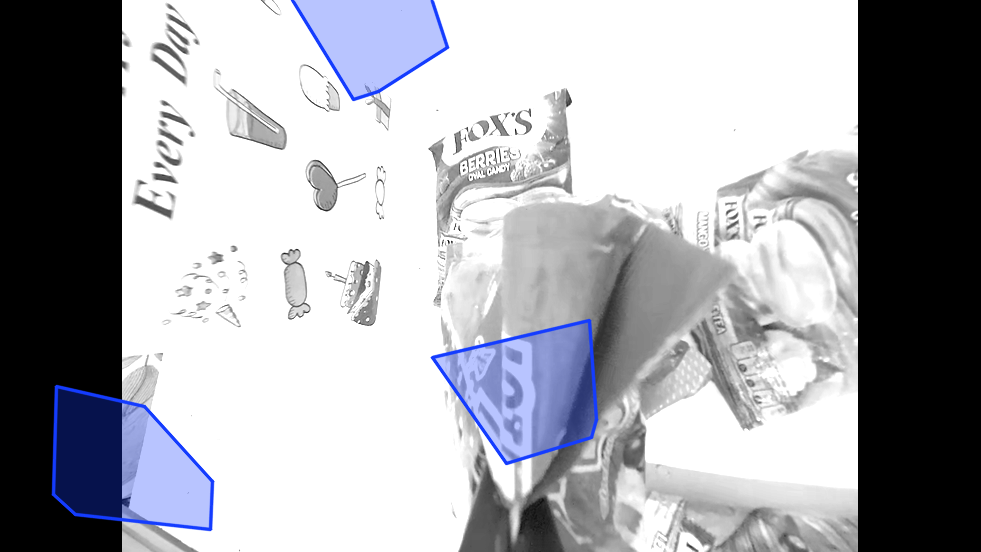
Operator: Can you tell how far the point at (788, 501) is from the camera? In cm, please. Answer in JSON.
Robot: {"value_cm": 18.9}
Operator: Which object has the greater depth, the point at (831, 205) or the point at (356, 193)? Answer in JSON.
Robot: {"value": "point at (356, 193)"}
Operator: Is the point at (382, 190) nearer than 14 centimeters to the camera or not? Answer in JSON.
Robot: {"value": false}
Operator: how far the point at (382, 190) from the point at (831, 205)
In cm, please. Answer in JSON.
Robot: {"value_cm": 33.5}
